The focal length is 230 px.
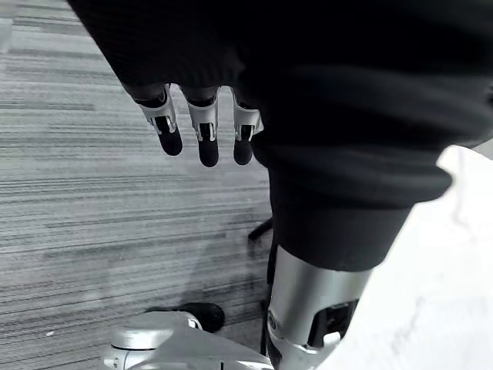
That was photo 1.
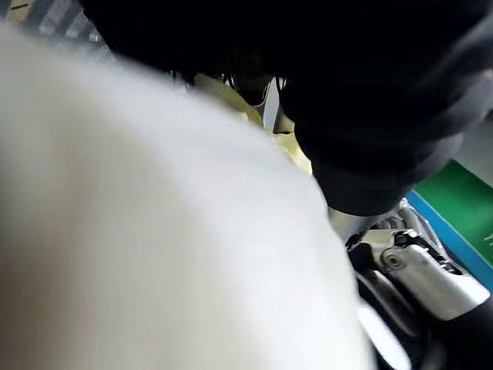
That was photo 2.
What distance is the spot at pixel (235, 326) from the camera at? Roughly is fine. Looks like 7 centimeters.
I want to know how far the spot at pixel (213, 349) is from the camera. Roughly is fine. About 6 centimeters from the camera.
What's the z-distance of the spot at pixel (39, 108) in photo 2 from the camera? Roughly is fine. I'd estimate 7 centimeters.
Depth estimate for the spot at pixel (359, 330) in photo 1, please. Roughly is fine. I'd say 27 centimeters.
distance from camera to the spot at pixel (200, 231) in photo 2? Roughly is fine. The spot at pixel (200, 231) in photo 2 sits about 7 centimeters away.
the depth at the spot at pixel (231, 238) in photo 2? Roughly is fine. Approximately 7 centimeters.
